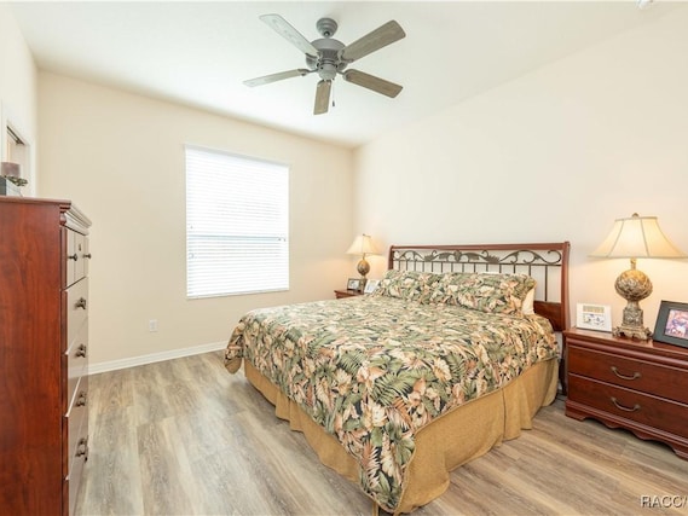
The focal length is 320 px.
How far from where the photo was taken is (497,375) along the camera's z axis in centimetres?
189

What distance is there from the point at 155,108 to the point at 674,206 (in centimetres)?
454

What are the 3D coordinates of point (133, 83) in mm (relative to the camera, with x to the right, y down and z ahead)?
(-1996, -1650, 3025)

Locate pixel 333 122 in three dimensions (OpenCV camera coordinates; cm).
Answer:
(-13, -166, 391)

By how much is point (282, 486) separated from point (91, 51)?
3.40m

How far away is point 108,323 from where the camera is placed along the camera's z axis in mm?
3135

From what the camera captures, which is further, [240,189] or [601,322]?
[240,189]

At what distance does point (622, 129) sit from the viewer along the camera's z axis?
2.37 meters

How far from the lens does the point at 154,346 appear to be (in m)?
3.38

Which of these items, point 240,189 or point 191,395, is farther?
point 240,189

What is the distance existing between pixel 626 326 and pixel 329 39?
108 inches

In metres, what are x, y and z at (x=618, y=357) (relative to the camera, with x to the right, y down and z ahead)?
(1.75, 0.63, 2.04)

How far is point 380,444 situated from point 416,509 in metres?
0.44

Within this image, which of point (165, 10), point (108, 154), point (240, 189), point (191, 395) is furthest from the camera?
point (240, 189)

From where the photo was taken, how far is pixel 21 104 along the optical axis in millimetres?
2317

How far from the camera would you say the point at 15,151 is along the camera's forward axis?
247 centimetres

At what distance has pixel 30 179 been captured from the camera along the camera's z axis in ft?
8.53

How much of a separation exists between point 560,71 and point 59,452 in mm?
3909

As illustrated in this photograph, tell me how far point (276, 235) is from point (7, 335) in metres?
3.28

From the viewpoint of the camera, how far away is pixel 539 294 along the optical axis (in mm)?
2848

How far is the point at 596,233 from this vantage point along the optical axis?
2499 mm

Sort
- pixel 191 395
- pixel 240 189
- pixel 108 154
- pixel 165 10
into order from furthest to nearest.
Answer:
pixel 240 189 → pixel 108 154 → pixel 191 395 → pixel 165 10
